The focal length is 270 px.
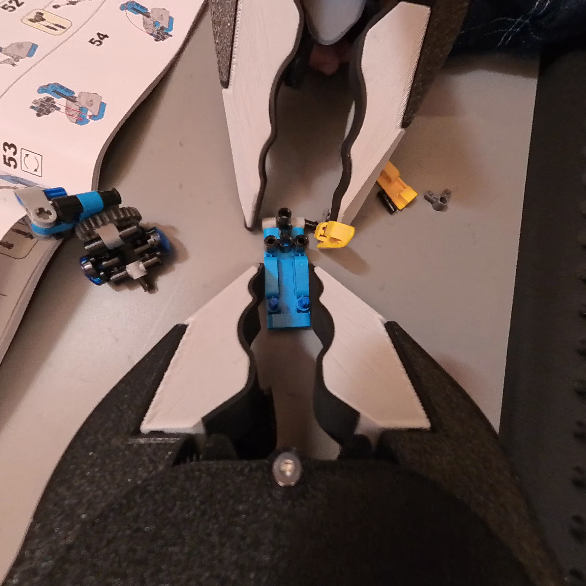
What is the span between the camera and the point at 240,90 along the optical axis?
11.7 cm

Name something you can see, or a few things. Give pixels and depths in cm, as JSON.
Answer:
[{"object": "small blue brick assembly", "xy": [286, 284], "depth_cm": 14.9}, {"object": "open instruction booklet", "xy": [55, 74], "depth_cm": 15.2}, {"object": "grey table", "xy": [177, 151], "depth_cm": 16.4}, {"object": "small grey connector", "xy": [438, 199], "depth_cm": 17.4}]

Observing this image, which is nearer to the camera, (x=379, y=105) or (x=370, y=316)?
(x=370, y=316)

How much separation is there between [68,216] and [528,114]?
308 mm

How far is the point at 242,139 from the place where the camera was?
0.126 meters

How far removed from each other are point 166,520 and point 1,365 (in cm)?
14.5

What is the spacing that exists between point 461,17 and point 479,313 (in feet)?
0.473

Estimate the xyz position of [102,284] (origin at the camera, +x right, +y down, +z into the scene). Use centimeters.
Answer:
(-10.0, -0.5, 14.2)

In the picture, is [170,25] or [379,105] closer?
[379,105]

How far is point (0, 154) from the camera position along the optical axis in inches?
5.58

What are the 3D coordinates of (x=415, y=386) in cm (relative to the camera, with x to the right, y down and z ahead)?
(3.3, 2.5, 7.2)

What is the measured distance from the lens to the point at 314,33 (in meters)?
0.135

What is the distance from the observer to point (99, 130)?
0.146m

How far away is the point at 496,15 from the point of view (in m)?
0.181

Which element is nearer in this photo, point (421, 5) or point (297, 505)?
point (297, 505)

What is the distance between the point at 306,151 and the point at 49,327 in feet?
0.572

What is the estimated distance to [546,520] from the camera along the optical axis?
0.129m

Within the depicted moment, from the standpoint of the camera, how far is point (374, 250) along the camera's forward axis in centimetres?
16.8
